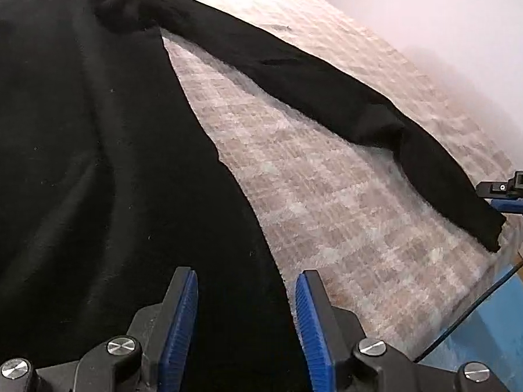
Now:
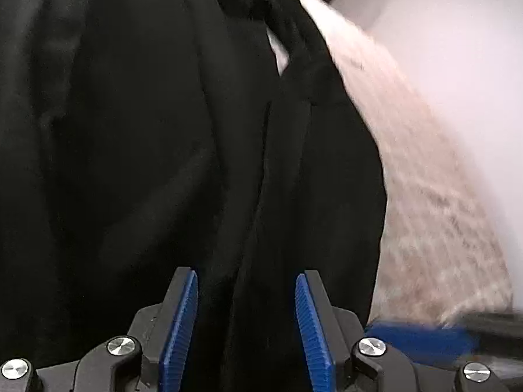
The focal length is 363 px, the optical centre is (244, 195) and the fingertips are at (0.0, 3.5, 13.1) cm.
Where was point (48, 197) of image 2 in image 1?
out of view
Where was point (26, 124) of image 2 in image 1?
out of view
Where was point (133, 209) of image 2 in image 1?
[29, 239]
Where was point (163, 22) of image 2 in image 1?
[45, 69]
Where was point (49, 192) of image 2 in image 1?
out of view
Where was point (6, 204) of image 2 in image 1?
out of view
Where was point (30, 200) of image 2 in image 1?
out of view
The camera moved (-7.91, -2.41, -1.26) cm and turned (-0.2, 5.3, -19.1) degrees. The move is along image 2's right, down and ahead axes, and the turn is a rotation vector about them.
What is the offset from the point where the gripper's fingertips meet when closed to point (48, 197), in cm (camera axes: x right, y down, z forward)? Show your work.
Match in image 1: out of view, so can't triangulate
Depth by eye ≈ 13.2 cm
Right of the camera ≈ -8.0 cm
Down from the camera ≈ 0.1 cm
From the fingertips = (right, down, depth) - fingertips = (-8.0, 0.1, 13.2) - (0.0, 3.5, 13.1) = (-8.0, -3.4, 0.1) cm
Would the fingertips close on that exact spot? no
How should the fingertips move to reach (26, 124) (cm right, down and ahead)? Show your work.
Match in image 1: out of view, so can't triangulate
Depth by eye ≈ 14.0 cm
Right of the camera ≈ -9.8 cm
Down from the camera ≈ -3.2 cm
From the fingertips = (right, down, depth) - fingertips = (-9.8, -3.2, 14.0) - (0.0, 3.5, 13.1) = (-9.8, -6.7, 0.9) cm
Would the fingertips close on that exact spot? no
